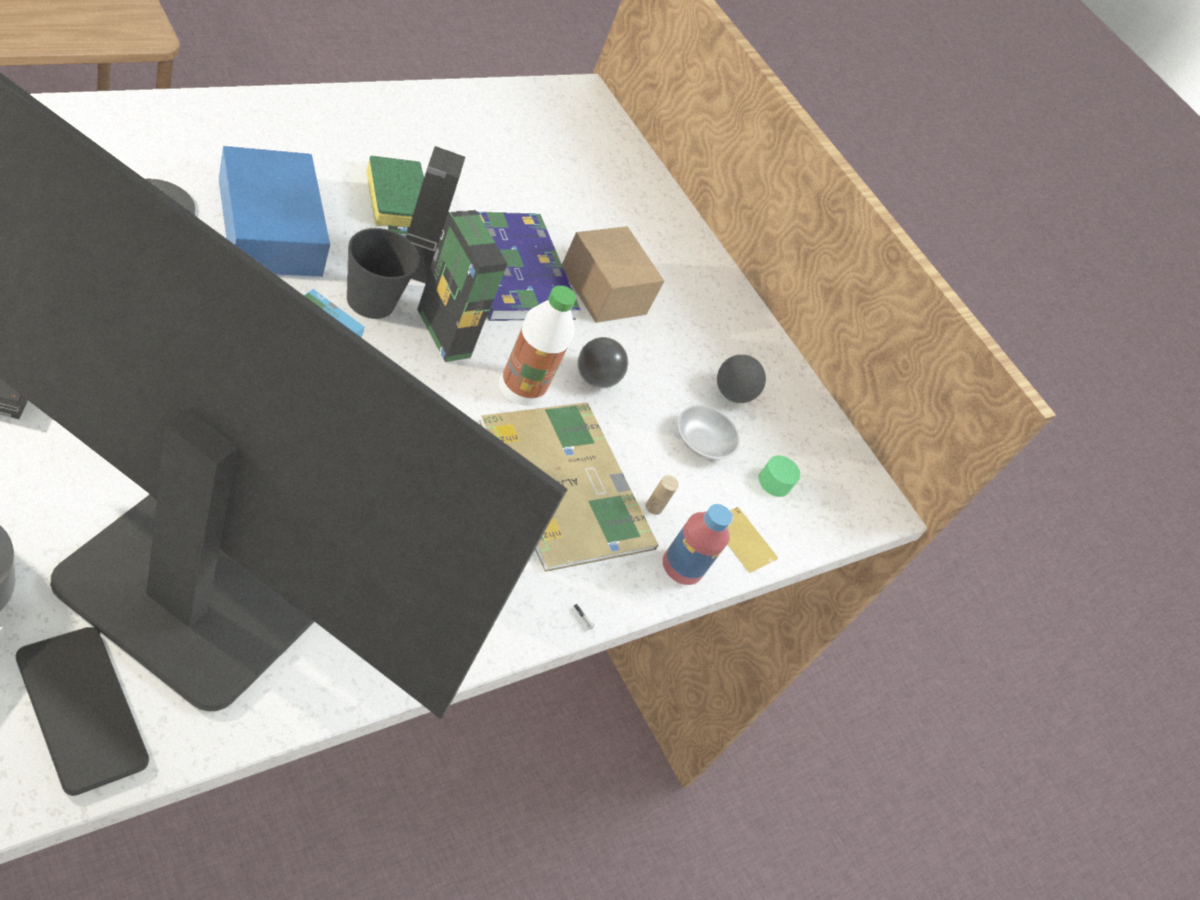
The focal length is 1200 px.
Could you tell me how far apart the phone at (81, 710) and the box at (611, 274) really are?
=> It comes to 0.86 meters.
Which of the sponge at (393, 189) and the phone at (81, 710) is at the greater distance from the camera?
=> The sponge is further.
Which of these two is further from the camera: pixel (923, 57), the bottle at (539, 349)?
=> That would be pixel (923, 57).
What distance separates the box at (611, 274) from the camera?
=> It's roughly 1.61 meters from the lens.
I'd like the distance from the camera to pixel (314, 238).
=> Roughly 1.48 meters from the viewpoint.
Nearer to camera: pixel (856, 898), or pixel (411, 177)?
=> Pixel (411, 177) is nearer the lens.
